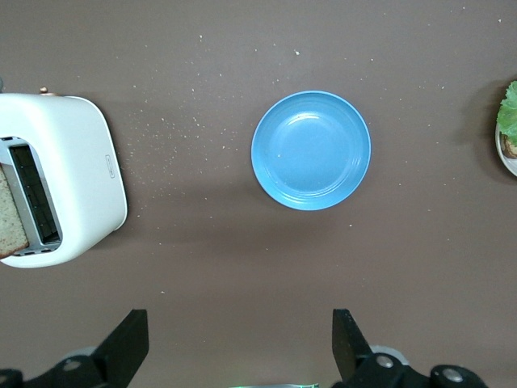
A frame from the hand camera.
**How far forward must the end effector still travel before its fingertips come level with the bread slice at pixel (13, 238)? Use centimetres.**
21.8 centimetres

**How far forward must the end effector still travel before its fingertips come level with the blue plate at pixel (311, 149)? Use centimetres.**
38.0 centimetres

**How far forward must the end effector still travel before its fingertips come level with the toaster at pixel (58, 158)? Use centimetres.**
22.6 centimetres

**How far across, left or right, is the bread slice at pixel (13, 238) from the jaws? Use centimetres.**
29.6 centimetres left

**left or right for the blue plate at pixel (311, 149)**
right

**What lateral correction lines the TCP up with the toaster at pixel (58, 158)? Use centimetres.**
24.0 centimetres left

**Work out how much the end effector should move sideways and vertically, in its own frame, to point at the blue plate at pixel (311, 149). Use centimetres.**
9.5 centimetres right and 11.1 centimetres up

